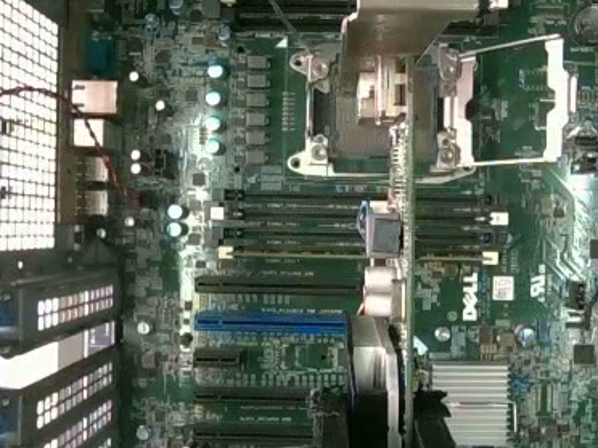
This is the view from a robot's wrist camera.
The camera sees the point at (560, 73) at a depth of 0.29 m.
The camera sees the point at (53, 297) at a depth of 0.28 m.
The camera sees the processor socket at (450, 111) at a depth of 0.34 m.
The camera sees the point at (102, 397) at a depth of 0.33 m.
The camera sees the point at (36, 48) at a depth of 0.30 m.
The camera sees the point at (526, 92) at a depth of 0.34 m.
